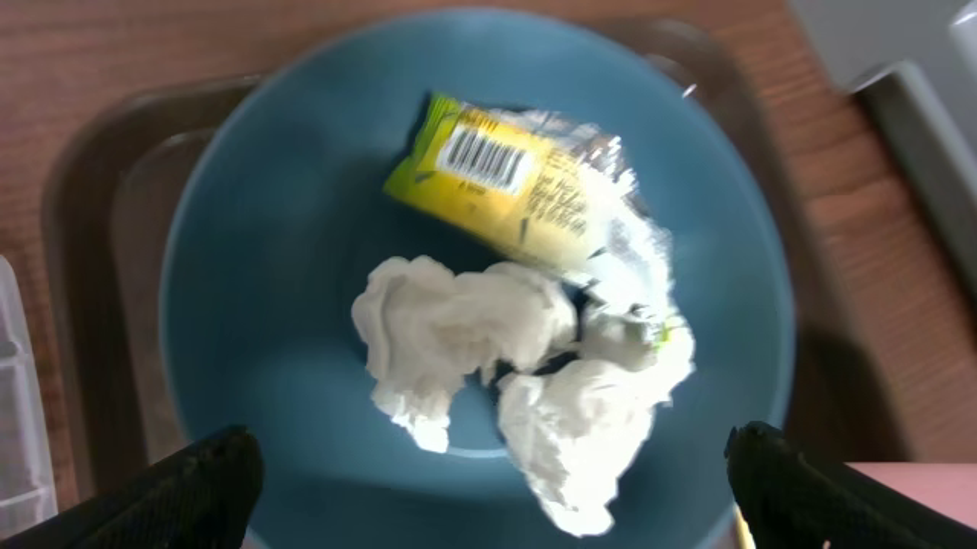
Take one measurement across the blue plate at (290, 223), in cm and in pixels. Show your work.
Real size ~ 20.4 cm
Opposite edges: (164, 279), (786, 279)
Size in the image = 786 - 164 = 622 px
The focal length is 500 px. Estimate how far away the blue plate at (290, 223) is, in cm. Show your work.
Depth = focal length * real size / size in the image = 500 * 20.4 / 622 = 16.4 cm
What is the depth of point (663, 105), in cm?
18.7
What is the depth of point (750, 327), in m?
0.177
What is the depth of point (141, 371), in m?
0.177
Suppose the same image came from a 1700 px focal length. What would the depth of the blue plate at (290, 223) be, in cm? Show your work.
Depth = focal length * real size / size in the image = 1700 * 20.4 / 622 = 55.8 cm
